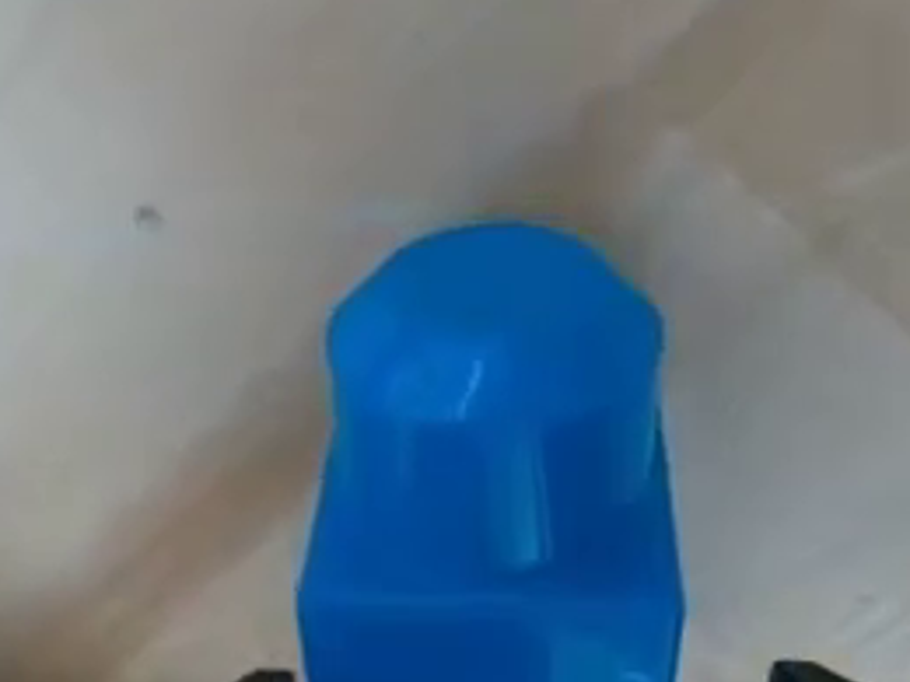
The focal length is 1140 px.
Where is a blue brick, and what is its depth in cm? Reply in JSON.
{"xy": [491, 620], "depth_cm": 9.4}
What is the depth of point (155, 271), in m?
0.110
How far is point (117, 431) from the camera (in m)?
0.126
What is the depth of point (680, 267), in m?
0.105
